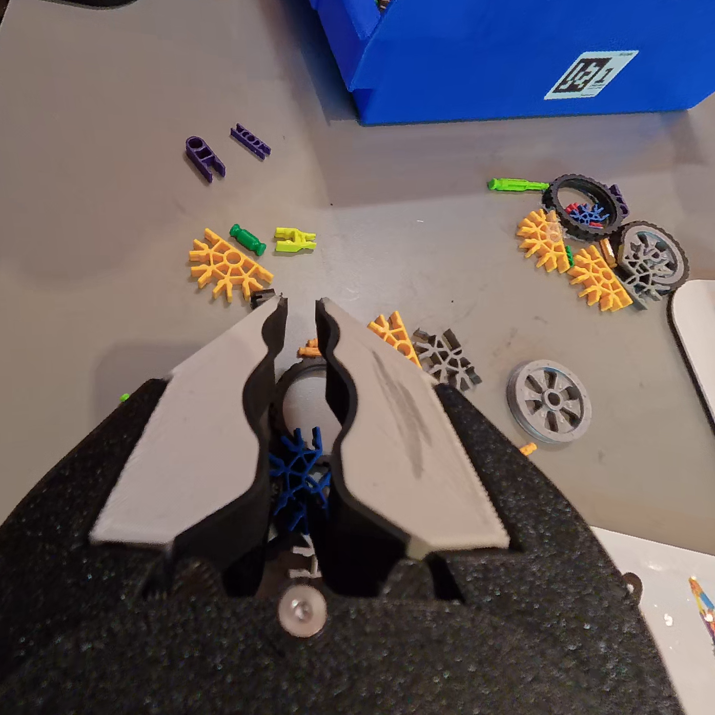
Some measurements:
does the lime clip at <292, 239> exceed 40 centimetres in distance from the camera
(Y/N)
N
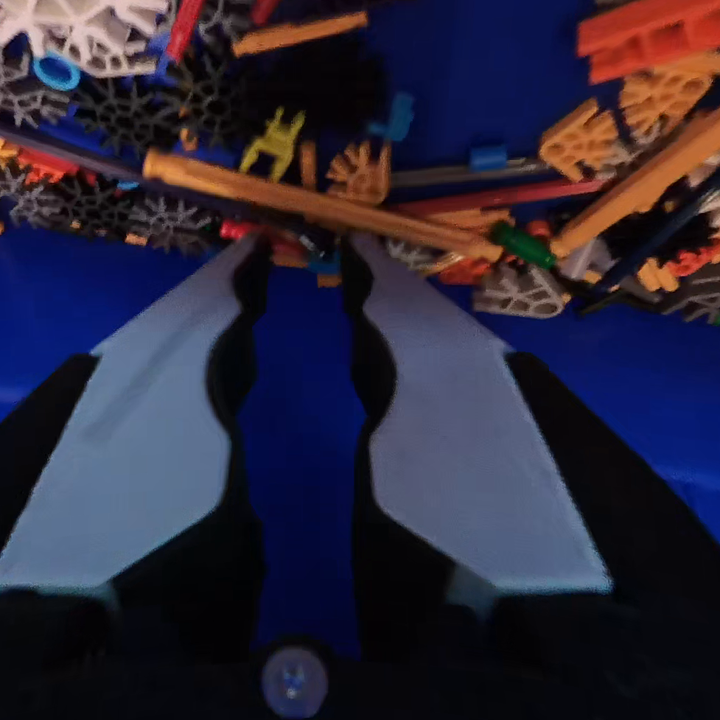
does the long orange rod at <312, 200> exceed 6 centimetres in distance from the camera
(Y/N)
Y
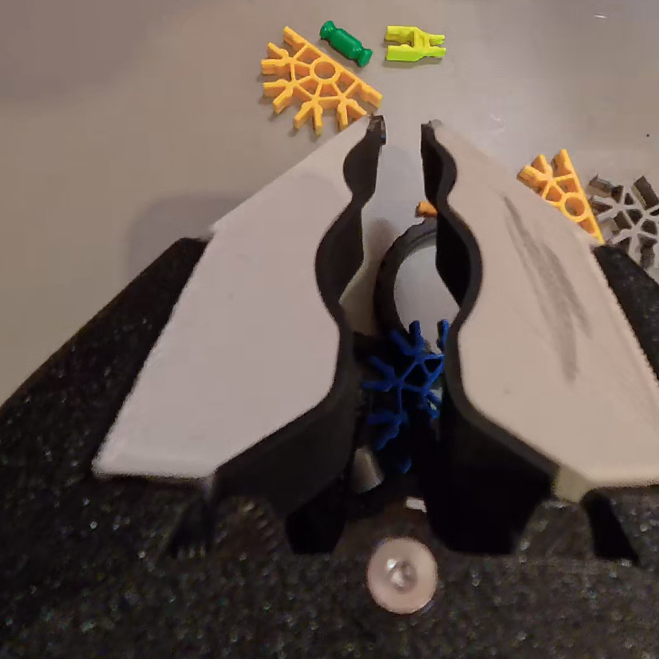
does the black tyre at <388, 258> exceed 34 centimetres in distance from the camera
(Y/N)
N
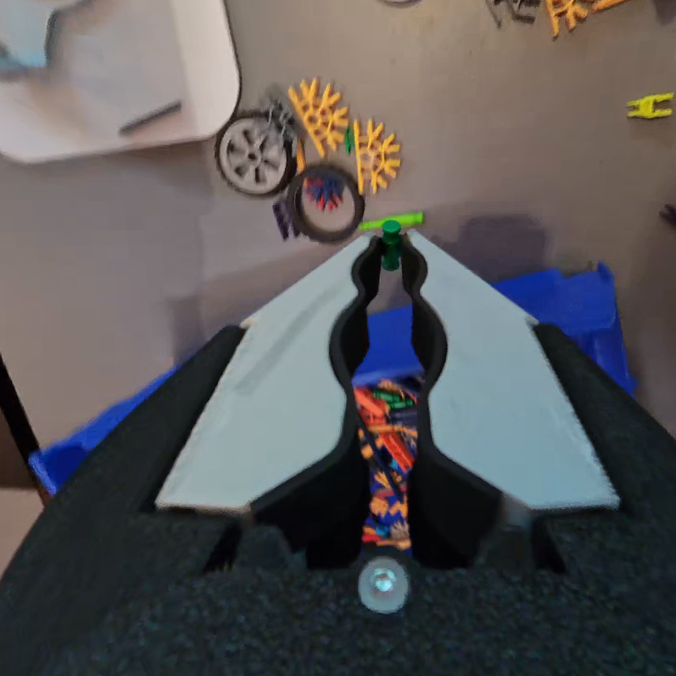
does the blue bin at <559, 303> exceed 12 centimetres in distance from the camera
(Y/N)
Y
